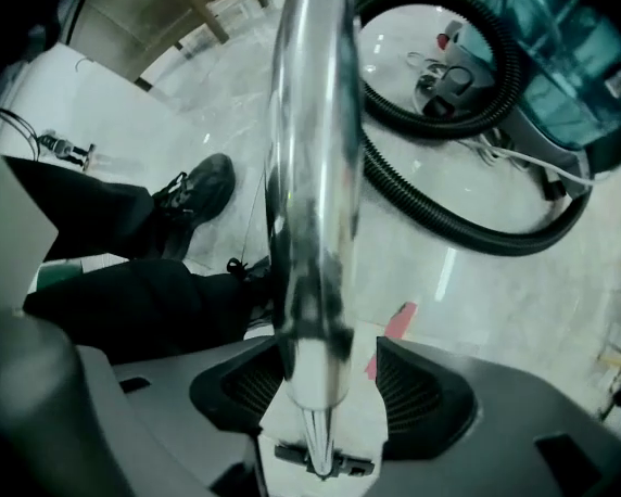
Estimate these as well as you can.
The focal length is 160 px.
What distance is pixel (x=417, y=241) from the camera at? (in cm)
22.0 cm.
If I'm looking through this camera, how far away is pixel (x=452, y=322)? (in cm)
19.9 cm.
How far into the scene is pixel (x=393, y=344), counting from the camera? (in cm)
7.2 cm.
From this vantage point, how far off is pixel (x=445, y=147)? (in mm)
203 mm.
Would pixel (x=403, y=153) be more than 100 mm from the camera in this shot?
Yes.
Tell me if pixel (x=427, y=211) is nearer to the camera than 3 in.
No.
